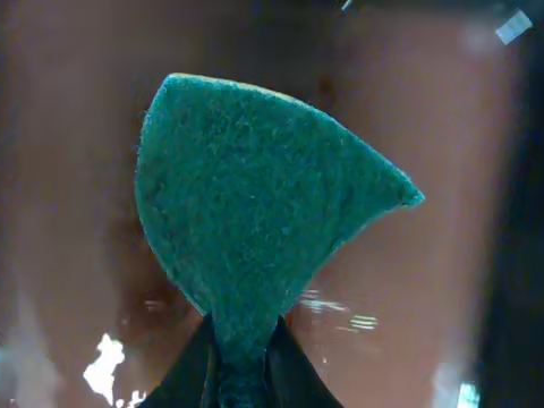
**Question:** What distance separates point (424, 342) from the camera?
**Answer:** About 5 inches.

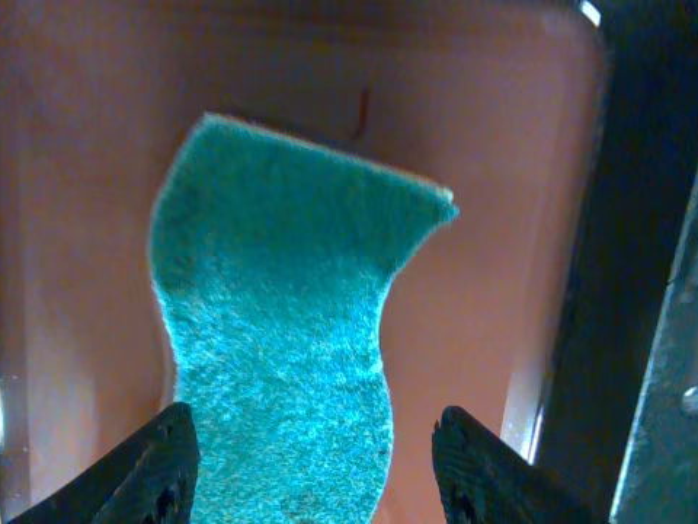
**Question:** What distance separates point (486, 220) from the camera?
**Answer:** About 6 inches.

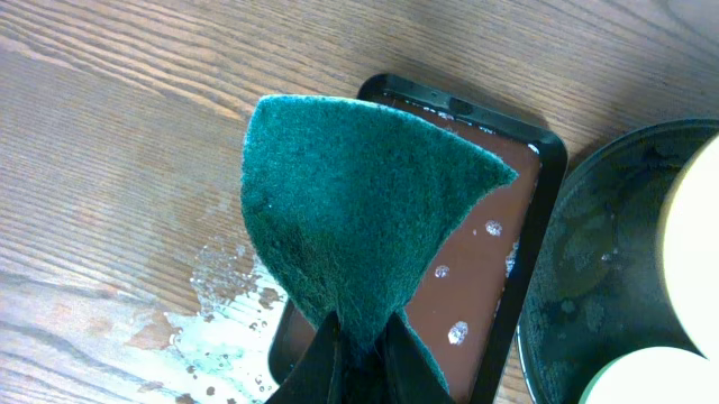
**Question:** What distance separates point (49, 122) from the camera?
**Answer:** About 13 inches.

